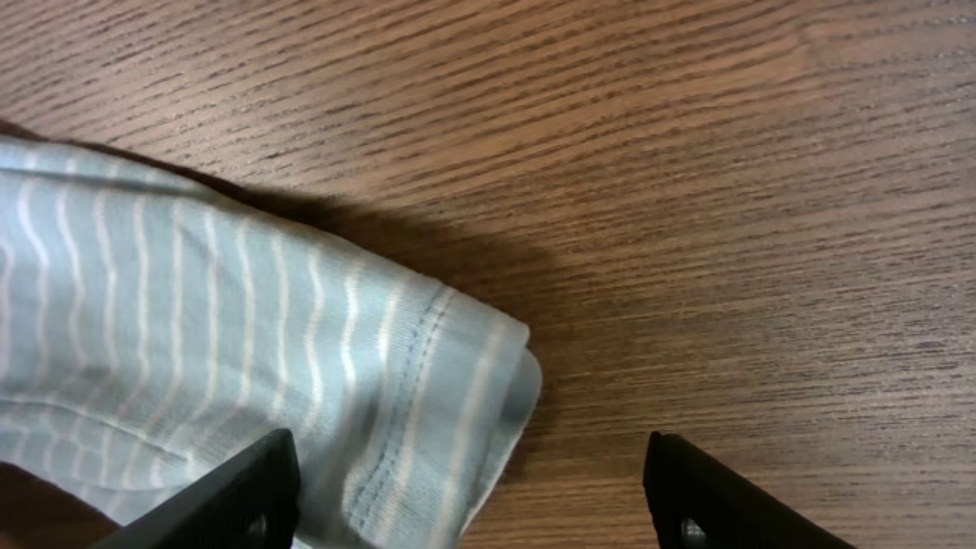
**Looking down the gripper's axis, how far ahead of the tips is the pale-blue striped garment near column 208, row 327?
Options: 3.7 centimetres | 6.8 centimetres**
3.7 centimetres

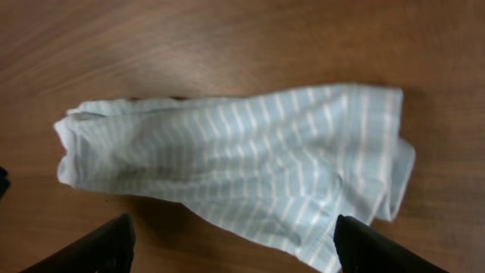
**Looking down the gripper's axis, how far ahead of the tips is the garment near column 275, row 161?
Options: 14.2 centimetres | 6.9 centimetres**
6.9 centimetres

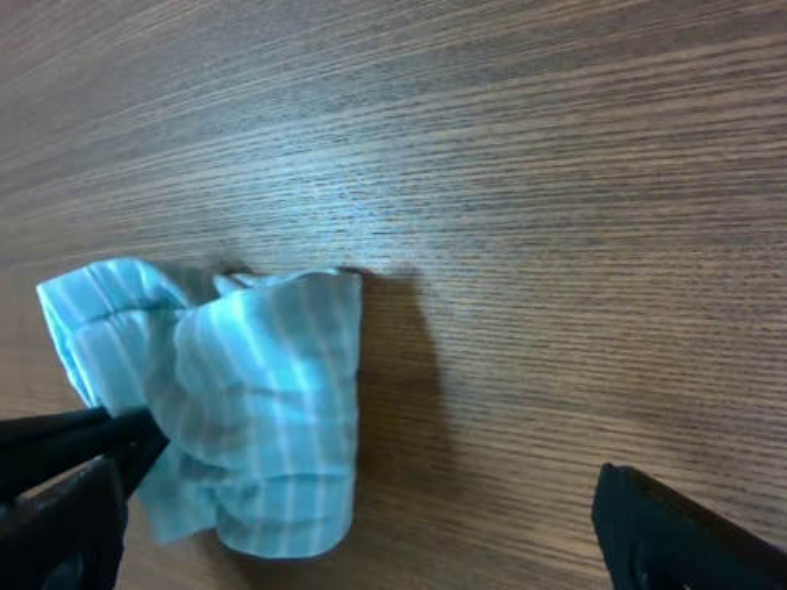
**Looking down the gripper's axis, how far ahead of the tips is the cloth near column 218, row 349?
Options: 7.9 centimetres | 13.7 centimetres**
7.9 centimetres

